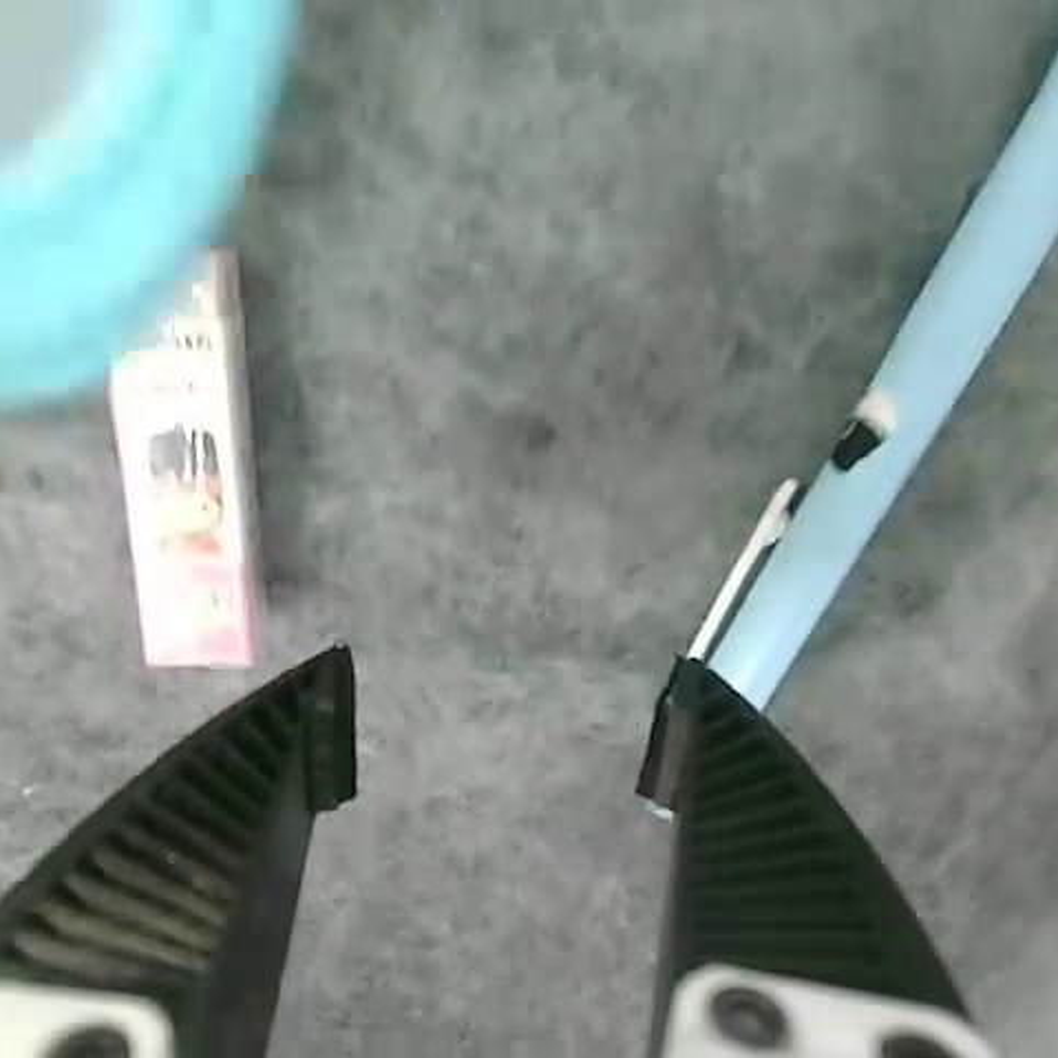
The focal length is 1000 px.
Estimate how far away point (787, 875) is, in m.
0.092
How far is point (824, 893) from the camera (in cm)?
8.9
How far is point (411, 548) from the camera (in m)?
0.158
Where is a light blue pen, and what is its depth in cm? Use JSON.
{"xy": [953, 330], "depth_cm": 13.7}
